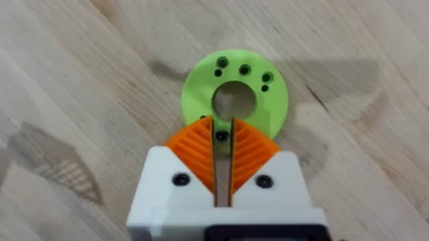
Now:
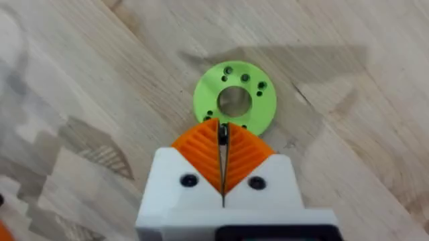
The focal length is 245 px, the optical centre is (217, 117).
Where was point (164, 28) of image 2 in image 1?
[146, 13]
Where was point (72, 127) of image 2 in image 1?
[27, 136]
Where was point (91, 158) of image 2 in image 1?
[50, 176]
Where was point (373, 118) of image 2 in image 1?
[407, 129]
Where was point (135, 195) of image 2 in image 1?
[103, 224]
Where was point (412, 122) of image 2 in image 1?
out of view
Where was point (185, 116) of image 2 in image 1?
[170, 124]
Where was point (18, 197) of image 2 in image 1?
out of view
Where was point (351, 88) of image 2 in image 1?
[379, 91]
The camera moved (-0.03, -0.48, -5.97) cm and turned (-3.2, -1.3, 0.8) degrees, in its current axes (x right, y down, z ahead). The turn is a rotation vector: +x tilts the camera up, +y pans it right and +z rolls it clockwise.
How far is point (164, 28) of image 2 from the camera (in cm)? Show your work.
Same point in image 1: (146, 13)
Lens distortion: small
With the camera's turn undone = (146, 13) rotated by (3.2, 1.3, -0.8) degrees = (149, -2)
Parallax in y = -2 - 28 = -30 px
Pixels from centre = -2 - 117 = -119 px
Depth = (focal length × move down - pixels from centre × move ahead) / parallax = (245 × (-0.48) - (-119) × (-5.97)) / (-30) = (-117.6 - 710.43) / (-30) = -828.03 / (-30) = 27.6 cm
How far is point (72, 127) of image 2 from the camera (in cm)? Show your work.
Same point in image 1: (27, 136)
Lens distortion: small
With the camera's turn undone = (27, 136) rotated by (3.2, 1.3, -0.8) degrees = (36, 125)
Parallax in x = 36 - 72 = -36 px
Pixels from centre = 36 - 217 = -181 px
Depth = (focal length × move right - pixels from centre × move ahead) / parallax = (245 × (-0.03) - (-181) × (-5.97)) / (-36) = (-7.35 - 1080.57) / (-36) = -1087.92 / (-36) = 30.2 cm
